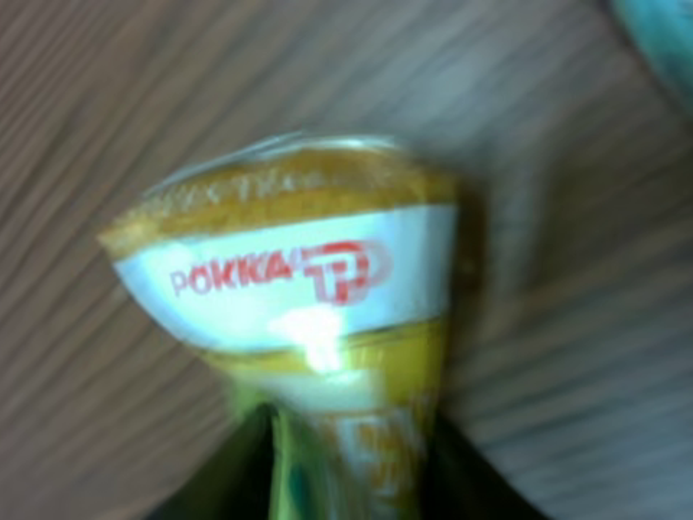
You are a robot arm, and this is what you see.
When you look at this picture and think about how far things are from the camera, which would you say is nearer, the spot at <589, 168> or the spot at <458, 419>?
The spot at <589, 168>.
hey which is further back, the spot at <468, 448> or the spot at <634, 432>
The spot at <634, 432>.
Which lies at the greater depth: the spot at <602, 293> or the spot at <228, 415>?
The spot at <228, 415>.
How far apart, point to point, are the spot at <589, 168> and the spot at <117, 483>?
0.195 m.
